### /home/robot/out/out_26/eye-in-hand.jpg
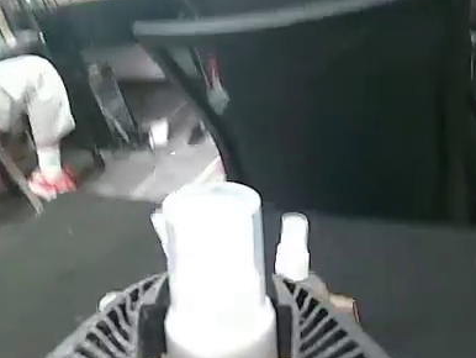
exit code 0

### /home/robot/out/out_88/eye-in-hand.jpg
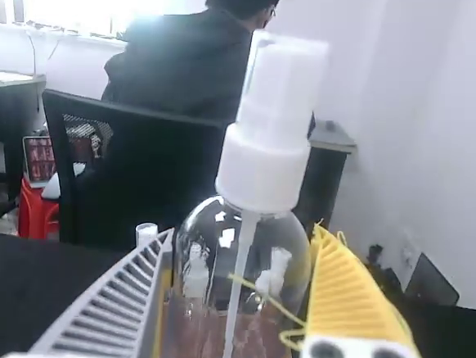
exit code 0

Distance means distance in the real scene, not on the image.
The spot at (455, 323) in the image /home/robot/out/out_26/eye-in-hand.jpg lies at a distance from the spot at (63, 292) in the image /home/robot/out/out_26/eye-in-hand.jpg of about 38.7 cm.
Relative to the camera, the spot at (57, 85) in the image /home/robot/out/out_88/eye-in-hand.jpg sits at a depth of 249.5 cm.
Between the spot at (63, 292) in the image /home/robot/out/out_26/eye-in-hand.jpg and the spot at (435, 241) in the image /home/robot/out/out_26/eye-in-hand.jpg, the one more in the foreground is the spot at (435, 241) in the image /home/robot/out/out_26/eye-in-hand.jpg.
